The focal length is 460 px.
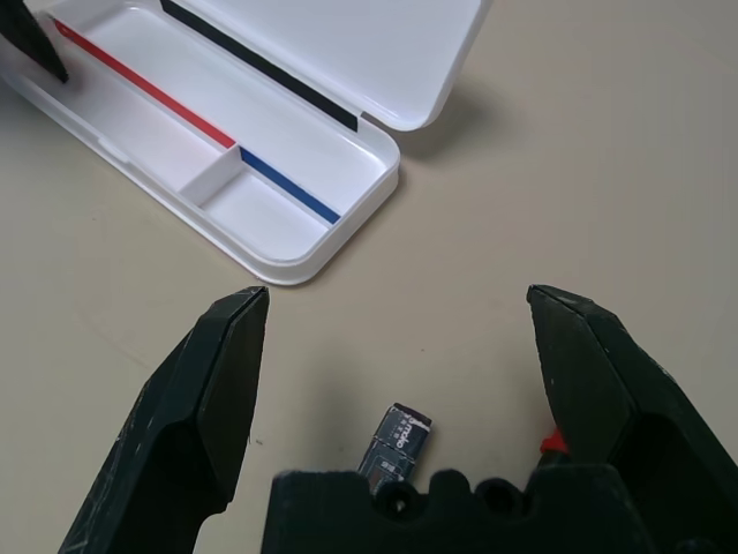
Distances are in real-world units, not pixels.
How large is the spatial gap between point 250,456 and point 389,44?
0.17m

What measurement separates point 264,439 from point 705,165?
23.3 cm

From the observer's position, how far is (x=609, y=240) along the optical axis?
0.631 ft

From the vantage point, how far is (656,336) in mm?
175

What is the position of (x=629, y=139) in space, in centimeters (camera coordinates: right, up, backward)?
(13.0, 6.7, -21.9)

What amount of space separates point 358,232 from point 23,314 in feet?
0.41

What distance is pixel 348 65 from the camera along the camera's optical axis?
20.3 centimetres

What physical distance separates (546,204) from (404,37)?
0.09 metres

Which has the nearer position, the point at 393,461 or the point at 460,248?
the point at 393,461

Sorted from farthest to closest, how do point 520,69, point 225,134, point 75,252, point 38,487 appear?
point 520,69 > point 225,134 > point 75,252 > point 38,487

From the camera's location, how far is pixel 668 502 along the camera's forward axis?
72 mm

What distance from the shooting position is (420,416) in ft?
0.50

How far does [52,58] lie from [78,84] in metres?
0.01

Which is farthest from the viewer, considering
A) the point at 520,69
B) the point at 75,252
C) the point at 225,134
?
the point at 520,69

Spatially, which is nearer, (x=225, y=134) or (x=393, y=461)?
(x=393, y=461)

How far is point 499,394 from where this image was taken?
16.1 centimetres

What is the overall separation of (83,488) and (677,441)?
0.16 m

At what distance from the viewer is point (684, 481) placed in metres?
0.07

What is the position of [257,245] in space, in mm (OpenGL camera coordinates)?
(-42, 13, -182)

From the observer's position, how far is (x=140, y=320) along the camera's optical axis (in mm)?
162

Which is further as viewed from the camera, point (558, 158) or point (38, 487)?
point (558, 158)

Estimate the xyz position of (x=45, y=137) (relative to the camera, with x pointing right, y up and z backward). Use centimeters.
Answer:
(-13.8, 6.1, -19.7)

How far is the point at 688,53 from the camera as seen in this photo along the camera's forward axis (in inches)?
9.92
